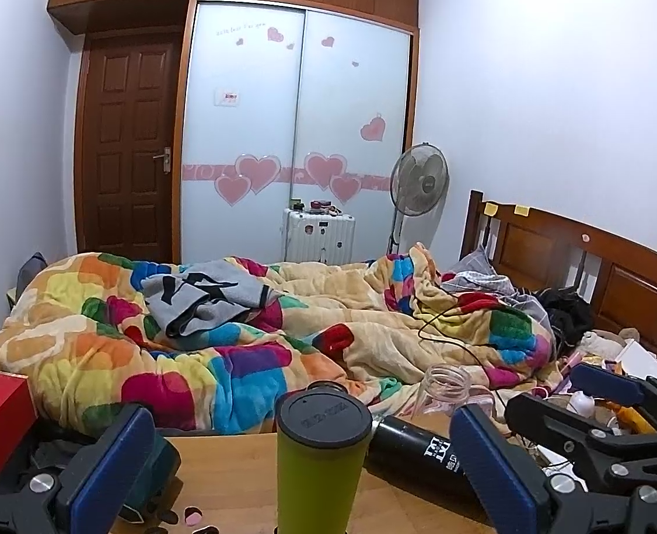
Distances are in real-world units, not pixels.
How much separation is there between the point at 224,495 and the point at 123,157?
2.74 metres

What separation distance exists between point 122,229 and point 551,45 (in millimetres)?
3050

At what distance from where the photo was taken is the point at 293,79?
2077 millimetres

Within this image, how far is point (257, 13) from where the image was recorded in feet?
6.12

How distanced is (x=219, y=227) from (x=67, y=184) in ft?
4.64

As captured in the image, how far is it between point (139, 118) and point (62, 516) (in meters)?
2.91

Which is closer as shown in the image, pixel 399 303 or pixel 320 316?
pixel 320 316

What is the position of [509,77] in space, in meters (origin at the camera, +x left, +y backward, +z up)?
(-0.924, -1.468, 0.981)

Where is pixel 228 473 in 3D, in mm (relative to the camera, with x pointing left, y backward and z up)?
(116, -360, -241)

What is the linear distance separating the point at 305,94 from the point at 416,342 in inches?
72.80

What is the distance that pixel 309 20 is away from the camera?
77.58 inches

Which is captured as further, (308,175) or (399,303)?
(308,175)

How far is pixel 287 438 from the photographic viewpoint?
0.21m

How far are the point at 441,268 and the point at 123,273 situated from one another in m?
1.75

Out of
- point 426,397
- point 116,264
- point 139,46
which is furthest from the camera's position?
point 139,46

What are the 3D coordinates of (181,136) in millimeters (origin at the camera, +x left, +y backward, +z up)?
(873, -1951, 812)

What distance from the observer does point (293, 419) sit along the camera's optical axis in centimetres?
21.9

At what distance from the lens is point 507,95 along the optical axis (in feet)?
4.95

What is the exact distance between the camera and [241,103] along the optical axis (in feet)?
6.68

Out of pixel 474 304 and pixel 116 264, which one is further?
pixel 116 264

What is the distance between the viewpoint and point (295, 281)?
1.26 metres

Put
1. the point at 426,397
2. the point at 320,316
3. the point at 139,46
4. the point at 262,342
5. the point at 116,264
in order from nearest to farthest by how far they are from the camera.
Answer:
the point at 426,397 < the point at 262,342 < the point at 320,316 < the point at 116,264 < the point at 139,46

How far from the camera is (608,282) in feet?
3.41
